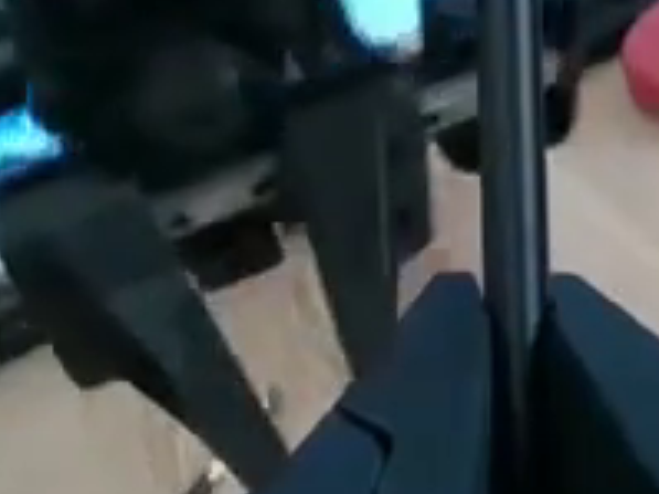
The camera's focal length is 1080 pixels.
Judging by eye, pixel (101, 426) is 0.553 meters from the camera.
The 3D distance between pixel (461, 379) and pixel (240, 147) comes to 0.158 meters.
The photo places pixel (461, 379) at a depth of 0.081 meters.
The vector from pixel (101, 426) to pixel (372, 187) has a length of 0.371 meters.
